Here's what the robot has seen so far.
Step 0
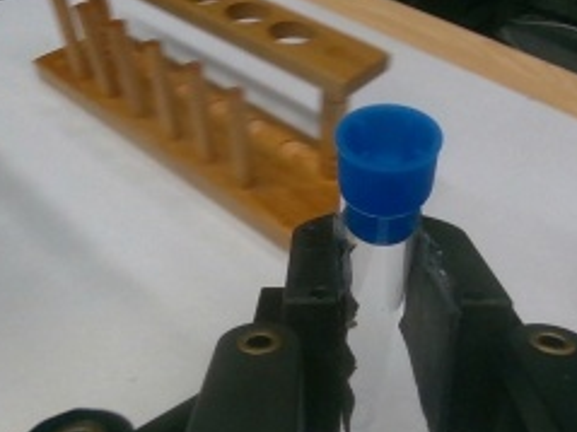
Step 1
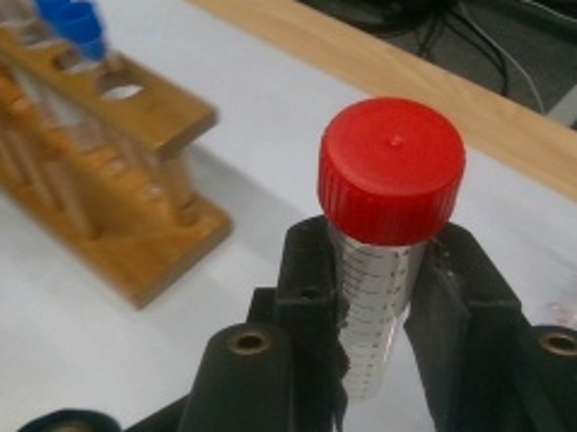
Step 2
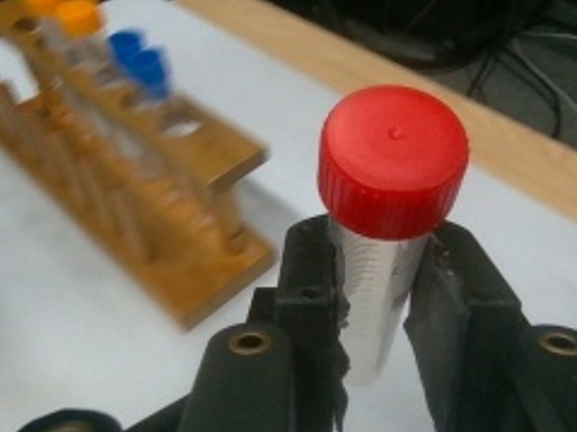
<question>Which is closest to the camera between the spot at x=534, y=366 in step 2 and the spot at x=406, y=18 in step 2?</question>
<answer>The spot at x=534, y=366 in step 2.</answer>
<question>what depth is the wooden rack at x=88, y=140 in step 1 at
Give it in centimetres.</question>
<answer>31.5 cm.</answer>
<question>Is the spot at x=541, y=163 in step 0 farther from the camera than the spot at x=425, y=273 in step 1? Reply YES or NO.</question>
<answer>YES.</answer>
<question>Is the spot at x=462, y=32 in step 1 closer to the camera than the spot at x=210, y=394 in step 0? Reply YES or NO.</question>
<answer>NO.</answer>
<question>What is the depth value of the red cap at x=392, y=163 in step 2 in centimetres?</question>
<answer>6.3 cm.</answer>
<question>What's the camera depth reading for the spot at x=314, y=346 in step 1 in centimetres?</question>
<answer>7.4 cm.</answer>
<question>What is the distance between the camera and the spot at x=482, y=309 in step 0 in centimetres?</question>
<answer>7.1 cm.</answer>
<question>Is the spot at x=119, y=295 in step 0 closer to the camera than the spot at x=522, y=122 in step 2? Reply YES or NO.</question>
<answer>YES.</answer>
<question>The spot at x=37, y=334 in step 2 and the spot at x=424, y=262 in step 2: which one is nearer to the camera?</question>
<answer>The spot at x=424, y=262 in step 2.</answer>
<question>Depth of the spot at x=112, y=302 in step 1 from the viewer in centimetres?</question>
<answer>26.7 cm.</answer>
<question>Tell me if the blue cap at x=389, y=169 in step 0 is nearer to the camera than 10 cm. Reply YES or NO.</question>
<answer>YES.</answer>
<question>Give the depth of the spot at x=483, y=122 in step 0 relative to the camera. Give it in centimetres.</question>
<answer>34.7 cm.</answer>
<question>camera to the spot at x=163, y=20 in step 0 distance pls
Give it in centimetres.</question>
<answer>44.1 cm.</answer>
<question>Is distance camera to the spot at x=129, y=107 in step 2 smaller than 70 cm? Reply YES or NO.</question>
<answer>YES.</answer>
